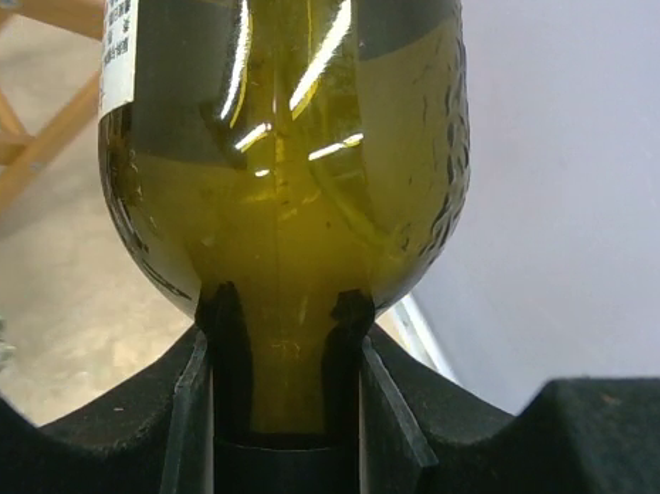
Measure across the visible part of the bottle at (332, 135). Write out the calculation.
Real size ≈ 6.7 cm
Edges: (100, 135), (467, 135)
Apparent size = 467 - 100 = 367 px
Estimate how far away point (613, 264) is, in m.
0.353
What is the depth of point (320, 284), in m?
0.101
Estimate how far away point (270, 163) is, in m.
0.098
